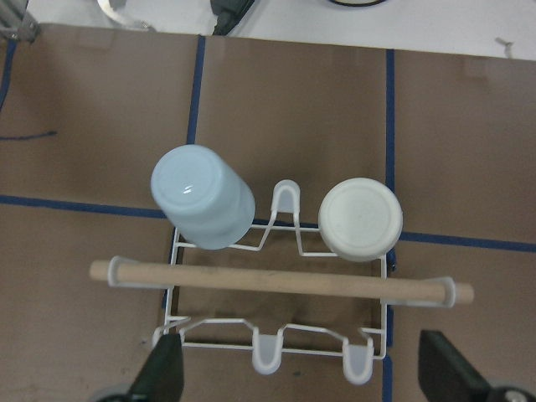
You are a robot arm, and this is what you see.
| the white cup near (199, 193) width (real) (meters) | 0.06 |
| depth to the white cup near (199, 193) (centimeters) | 28 |
